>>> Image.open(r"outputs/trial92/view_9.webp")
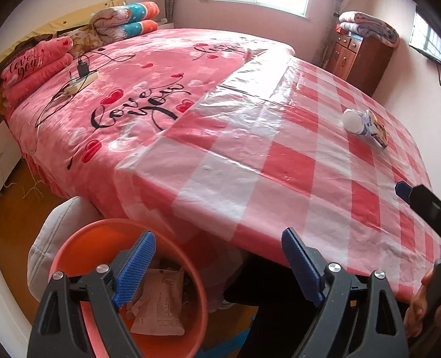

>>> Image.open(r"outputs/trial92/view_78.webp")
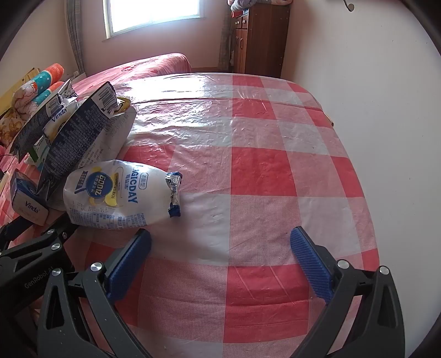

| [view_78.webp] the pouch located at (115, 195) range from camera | 11 centimetres |
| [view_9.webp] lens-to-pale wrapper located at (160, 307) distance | 22 centimetres |
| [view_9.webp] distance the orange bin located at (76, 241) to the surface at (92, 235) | 3 centimetres |
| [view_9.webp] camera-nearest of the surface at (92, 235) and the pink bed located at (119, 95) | the surface at (92, 235) |
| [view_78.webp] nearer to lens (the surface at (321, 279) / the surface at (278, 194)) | the surface at (321, 279) |
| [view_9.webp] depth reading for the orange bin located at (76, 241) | 17 centimetres |
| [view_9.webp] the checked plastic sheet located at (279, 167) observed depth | 18 centimetres |
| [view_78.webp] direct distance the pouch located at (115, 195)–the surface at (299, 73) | 117 centimetres |
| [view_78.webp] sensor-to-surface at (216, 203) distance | 13 centimetres |
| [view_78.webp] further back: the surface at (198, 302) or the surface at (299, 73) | the surface at (299, 73) |
